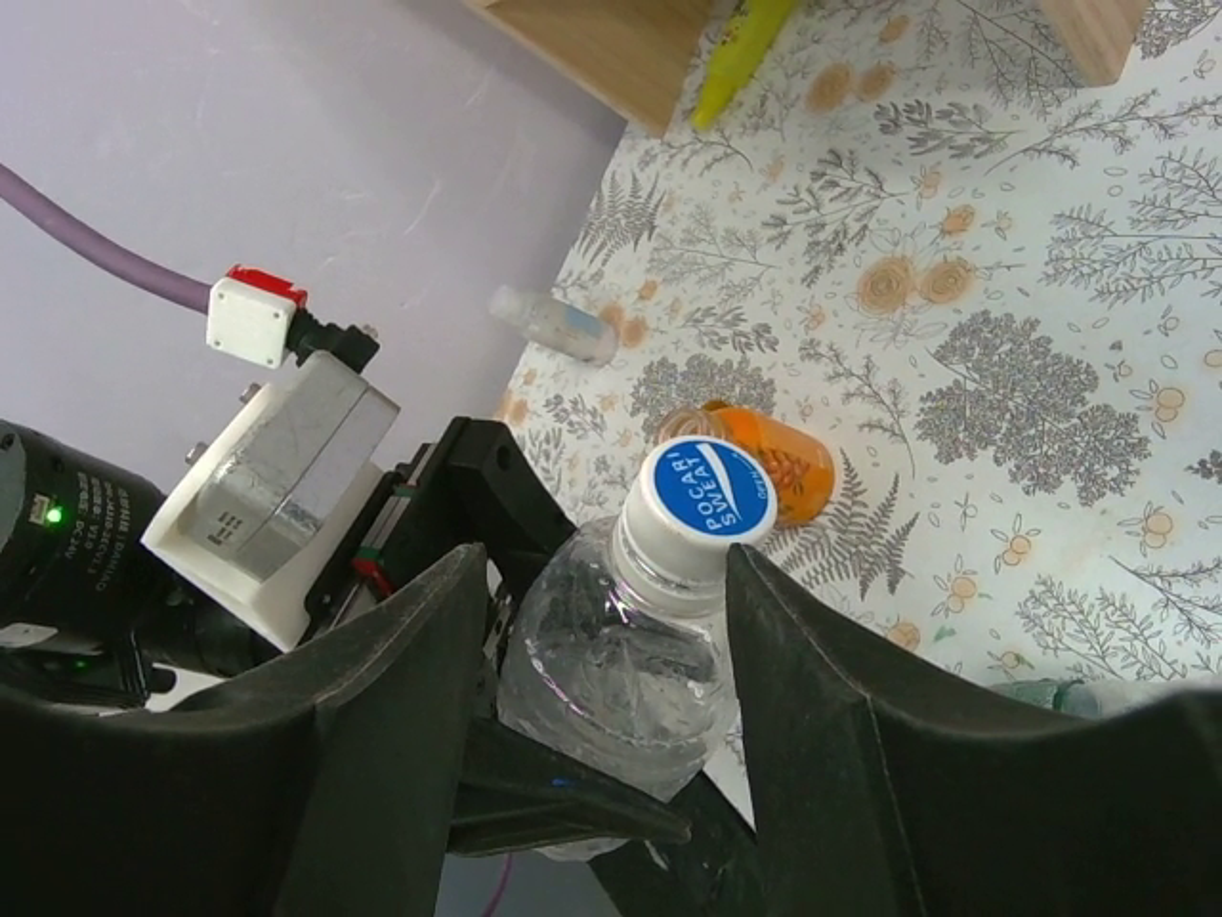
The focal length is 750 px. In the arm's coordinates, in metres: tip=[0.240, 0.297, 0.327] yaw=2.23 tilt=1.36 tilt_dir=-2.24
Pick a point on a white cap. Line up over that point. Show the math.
White cap: at (701, 497)
Where the gripper would land: (660, 576)
Gap right in the image ~ 0.015 m
Gap up in the image ~ 0.014 m
Image right, in the arm's axes = (cos(yaw), sin(yaw)) = (cos(2.23), sin(2.23)) = (-0.612, 0.790)
Image up, in the arm's axes = (-sin(yaw), cos(yaw)) = (-0.790, -0.612)
Move = gap right * image right + gap up * image up = 0.015 * (-0.612, 0.790) + 0.014 * (-0.790, -0.612) = (-0.020, 0.003) m
Target = tip + move = (0.240, 0.297) + (-0.020, 0.003) = (0.220, 0.300) m
Distance to move = sqrt((-0.020)**2 + 0.003**2) = 0.02022 m
Lined up before the move (within 0.02 m)? 0.02022 >= 0.02, so no
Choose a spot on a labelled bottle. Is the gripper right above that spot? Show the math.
Labelled bottle: at (617, 679)
Where the gripper would land: (660, 576)
Gap right in the image ~ -0.035 m
Gap up in the image ~ -0.017 m
Image right, in the arm's axes = (cos(yaw), sin(yaw)) = (cos(2.23), sin(2.23)) = (-0.612, 0.790)
Image up, in the arm's axes = (-sin(yaw), cos(yaw)) = (-0.790, -0.612)
Move = gap right * image right + gap up * image up = -0.035 * (-0.612, 0.790) + (-0.017) * (-0.790, -0.612) = (0.035, -0.017) m
Target = tip + move = (0.240, 0.297) + (0.035, -0.017) = (0.275, 0.280) m
Distance to move = sqrt(0.035**2 + (-0.017)**2) = 0.039 m
Lined up (within 0.02 m)? 0.039 >= 0.02, so no
